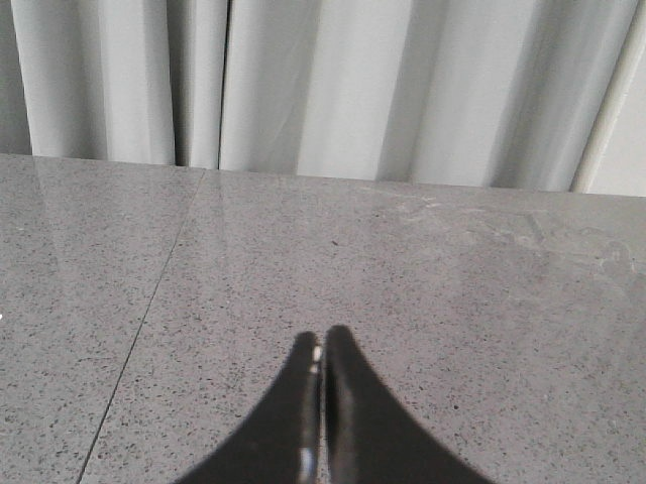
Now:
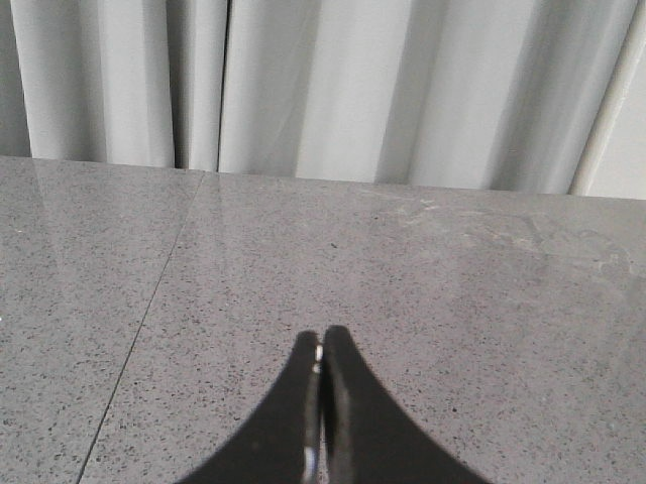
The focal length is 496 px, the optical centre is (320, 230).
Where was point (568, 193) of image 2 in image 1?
[570, 190]
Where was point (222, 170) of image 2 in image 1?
[223, 168]
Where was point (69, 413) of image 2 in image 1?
[70, 410]
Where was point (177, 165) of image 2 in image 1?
[177, 163]
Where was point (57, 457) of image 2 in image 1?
[58, 454]
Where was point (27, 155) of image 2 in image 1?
[28, 153]
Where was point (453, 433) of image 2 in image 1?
[455, 430]
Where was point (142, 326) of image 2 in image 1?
[144, 323]
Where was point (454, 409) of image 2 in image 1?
[456, 407]
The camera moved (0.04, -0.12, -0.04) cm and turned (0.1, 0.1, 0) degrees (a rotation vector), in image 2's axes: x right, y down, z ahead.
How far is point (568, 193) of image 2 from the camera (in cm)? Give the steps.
Same point in image 1: (570, 190)
Lens distortion: small
Corrected for the turn = (570, 190) rotated by (-0.1, -0.1, 0) degrees = (569, 191)
Shift in y = 191 - 193 = -2 px, too small to triangulate
Depth: about 75.8 cm
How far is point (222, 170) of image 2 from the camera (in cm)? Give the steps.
Same point in image 1: (223, 168)
Lens distortion: small
Corrected for the turn = (223, 168) rotated by (-0.1, -0.1, 0) degrees = (222, 169)
Shift in y = 169 - 170 = -1 px, too small to triangulate
Depth: about 69.7 cm
